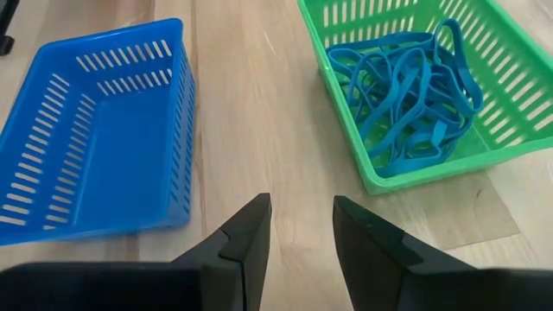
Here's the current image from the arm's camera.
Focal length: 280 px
Operator: Say how far the blue basket near (x=52, y=173) is from the spot at (x=97, y=81).
Robot: 8.6 cm
Operator: How far does the spot at (x=238, y=98) sit from the spot at (x=63, y=164)?
Robot: 13.9 cm
Operator: What is the Euclidean distance between the spot at (x=257, y=260) and the spot at (x=369, y=95)?
Robot: 15.3 cm
Operator: The spot at (x=97, y=81) vs the spot at (x=485, y=13): is the first one farther from the camera? Yes or no?
Robot: yes
Operator: How much more distant than the spot at (x=257, y=260) is the blue basket near (x=52, y=173)?
Robot: 12.2 cm
Operator: Going by depth from the camera, is the spot at (x=375, y=62) the nearer one relative to the spot at (x=238, y=98)? Yes or no?
Robot: yes
Operator: Is the spot at (x=369, y=95) less than 11 cm out from the lens? Yes or no?
Robot: no
Operator: What's the camera depth reading for the spot at (x=63, y=164)?
Robot: 20.3 cm
